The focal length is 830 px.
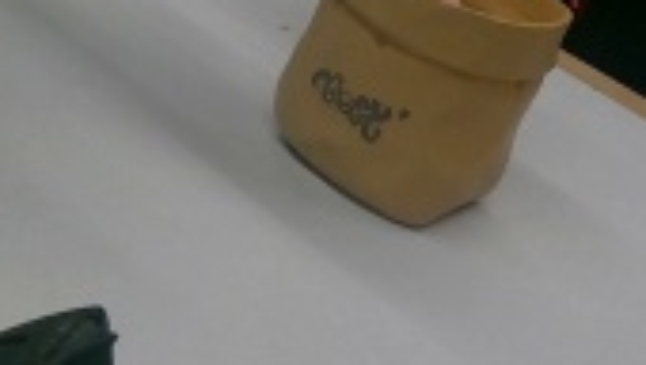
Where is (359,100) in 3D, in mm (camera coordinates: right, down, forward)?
(12, -25, 268)

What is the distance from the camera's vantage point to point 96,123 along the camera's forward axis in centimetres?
28.4

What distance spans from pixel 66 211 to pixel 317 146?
0.084m

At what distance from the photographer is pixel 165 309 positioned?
0.709 ft

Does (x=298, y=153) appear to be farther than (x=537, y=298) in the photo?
Yes

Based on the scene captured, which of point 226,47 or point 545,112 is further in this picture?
point 545,112

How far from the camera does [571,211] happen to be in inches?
12.82

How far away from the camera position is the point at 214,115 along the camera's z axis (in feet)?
1.020

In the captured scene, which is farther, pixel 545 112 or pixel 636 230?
pixel 545 112

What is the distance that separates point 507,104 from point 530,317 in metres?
0.068

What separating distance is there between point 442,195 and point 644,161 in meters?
0.164

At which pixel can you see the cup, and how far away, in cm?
(412, 89), 25.7 cm

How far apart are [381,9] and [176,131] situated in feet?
0.280

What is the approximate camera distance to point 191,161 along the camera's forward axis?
0.280 meters

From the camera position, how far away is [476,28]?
0.244m

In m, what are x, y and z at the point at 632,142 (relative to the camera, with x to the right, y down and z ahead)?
(0.157, -0.021, 0.409)

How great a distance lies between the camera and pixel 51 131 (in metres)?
0.274

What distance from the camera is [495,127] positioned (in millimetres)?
268
